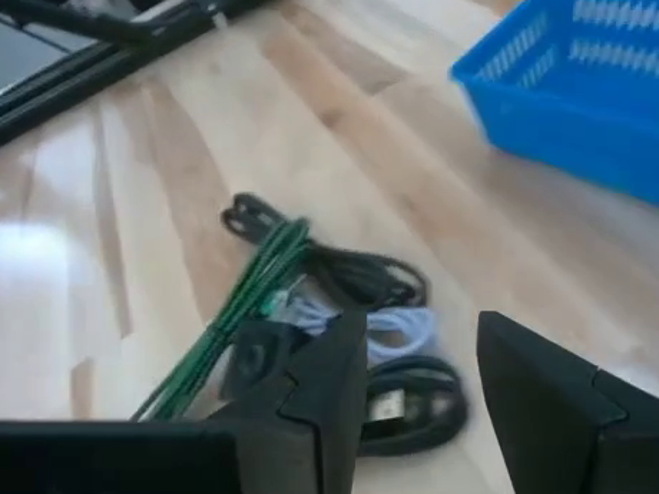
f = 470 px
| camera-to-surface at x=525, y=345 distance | 0.081 m |
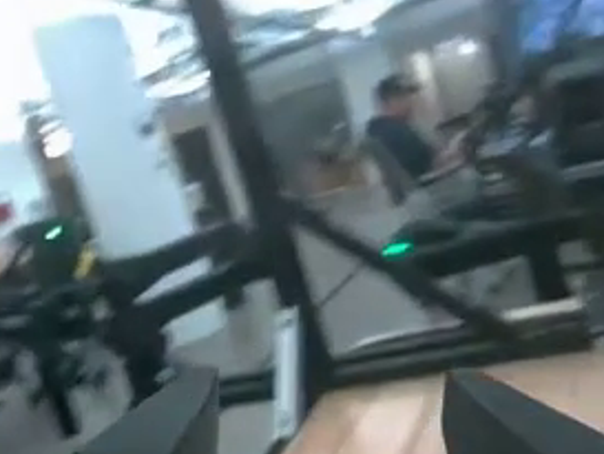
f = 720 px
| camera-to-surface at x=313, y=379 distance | 0.833 m |
